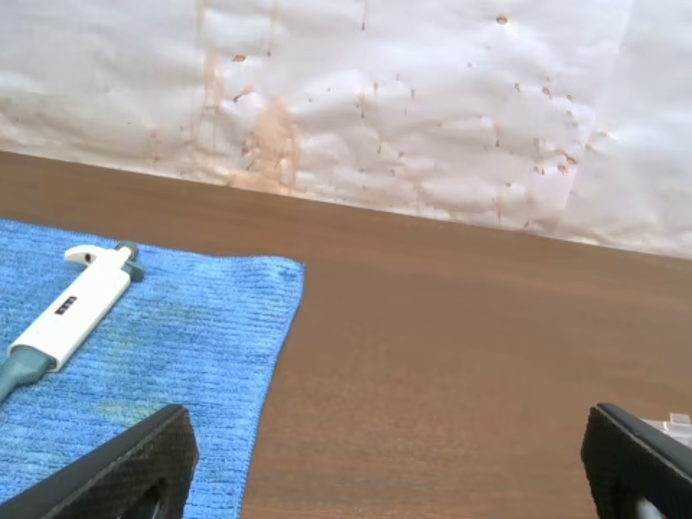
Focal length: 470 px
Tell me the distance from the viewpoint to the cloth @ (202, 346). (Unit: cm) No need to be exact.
35 cm.
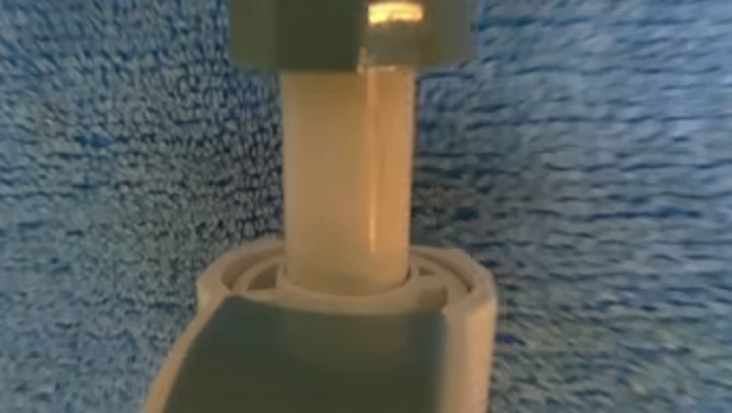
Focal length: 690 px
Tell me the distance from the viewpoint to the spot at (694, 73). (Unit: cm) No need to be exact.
10 cm.
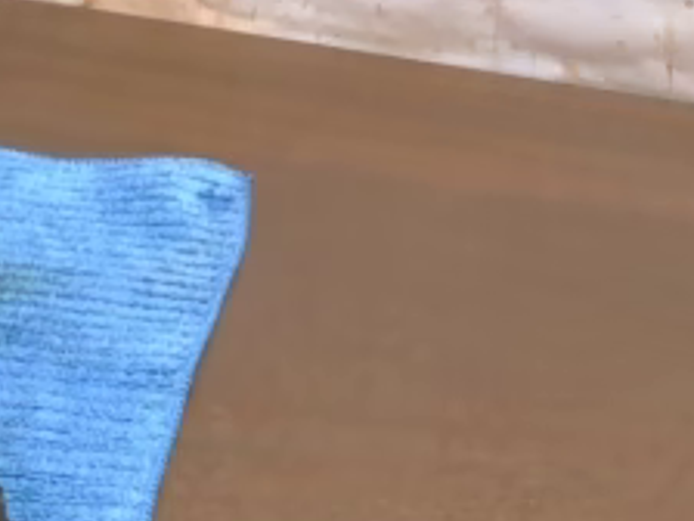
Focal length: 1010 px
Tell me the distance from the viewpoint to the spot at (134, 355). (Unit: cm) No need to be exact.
36 cm.
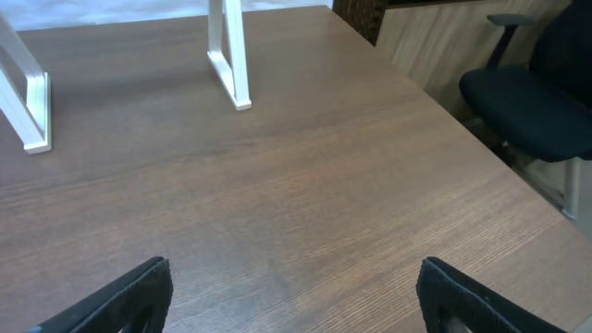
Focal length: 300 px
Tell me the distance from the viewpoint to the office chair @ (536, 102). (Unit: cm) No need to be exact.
123 cm.
